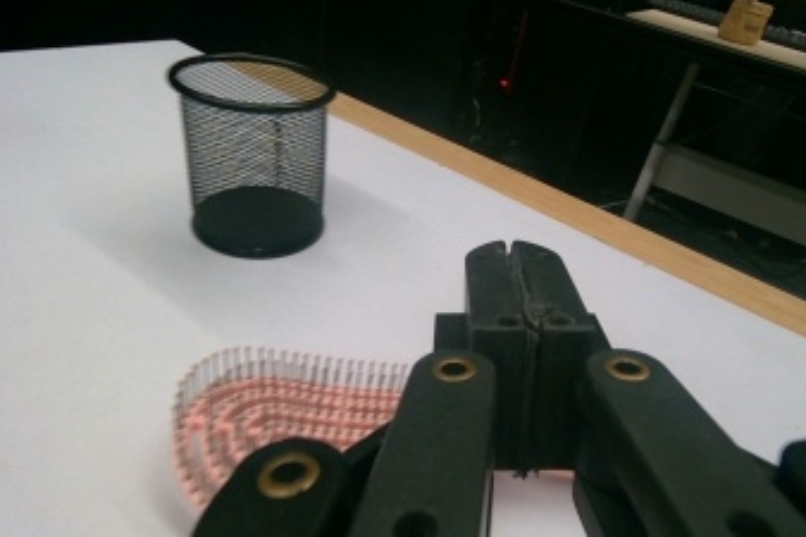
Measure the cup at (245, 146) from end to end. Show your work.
Physical span: about 12.5 cm
Edges: (236, 257), (254, 55)
Span in pixels = sqrt((254 - 236)^2 + (257 - 55)^2) = 203 px
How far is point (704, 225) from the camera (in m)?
1.984
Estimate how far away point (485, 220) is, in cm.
41.1
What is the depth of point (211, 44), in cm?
125.8
